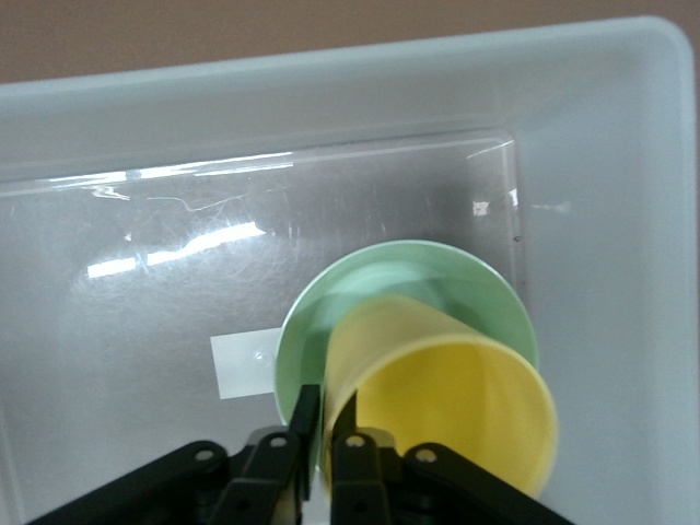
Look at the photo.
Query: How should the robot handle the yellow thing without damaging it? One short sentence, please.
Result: Grip it gently by its wall so the thin side isn't squashed.
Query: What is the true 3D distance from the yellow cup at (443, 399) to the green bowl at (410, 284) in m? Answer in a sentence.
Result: The direct distance between the yellow cup at (443, 399) and the green bowl at (410, 284) works out to 0.059 metres.
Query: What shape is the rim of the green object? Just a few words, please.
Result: Round, like a circle
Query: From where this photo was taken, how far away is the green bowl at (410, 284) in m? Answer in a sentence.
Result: The picture puts the green bowl at (410, 284) at a depth of 0.220 metres.
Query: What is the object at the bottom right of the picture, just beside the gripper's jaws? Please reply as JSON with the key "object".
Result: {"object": "yellow cup"}
